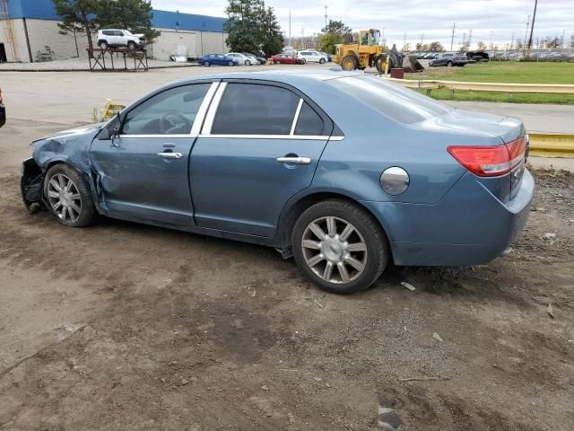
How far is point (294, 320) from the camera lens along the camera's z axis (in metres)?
3.52

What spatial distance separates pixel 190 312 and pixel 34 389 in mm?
1124

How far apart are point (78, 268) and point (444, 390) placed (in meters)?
3.17

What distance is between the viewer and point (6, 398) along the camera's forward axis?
2752 mm

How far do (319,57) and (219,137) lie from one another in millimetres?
63489

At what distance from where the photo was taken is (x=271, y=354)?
3.13 meters

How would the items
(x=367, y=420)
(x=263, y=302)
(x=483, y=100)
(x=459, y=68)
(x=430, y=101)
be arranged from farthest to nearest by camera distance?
(x=459, y=68) → (x=483, y=100) → (x=430, y=101) → (x=263, y=302) → (x=367, y=420)

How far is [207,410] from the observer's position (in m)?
2.64

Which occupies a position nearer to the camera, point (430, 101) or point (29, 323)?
point (29, 323)

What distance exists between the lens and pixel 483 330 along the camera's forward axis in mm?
3348

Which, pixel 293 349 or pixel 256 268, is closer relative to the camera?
pixel 293 349

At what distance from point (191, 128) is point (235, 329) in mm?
1813

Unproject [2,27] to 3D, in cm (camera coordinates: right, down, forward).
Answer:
(-2865, -1890, 5094)

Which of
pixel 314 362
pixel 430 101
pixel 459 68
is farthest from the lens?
pixel 459 68

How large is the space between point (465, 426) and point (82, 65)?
2004 inches

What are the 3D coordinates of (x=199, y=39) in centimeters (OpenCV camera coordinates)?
(-1289, -2597, 7462)

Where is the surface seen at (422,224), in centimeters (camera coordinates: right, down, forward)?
(92, 6, 342)

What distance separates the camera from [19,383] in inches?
113

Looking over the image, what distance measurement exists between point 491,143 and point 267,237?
181cm

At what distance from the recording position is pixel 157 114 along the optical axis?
462 cm

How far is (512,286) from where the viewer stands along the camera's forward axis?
396cm

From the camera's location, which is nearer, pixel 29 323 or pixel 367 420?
pixel 367 420

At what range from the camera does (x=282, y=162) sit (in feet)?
12.4
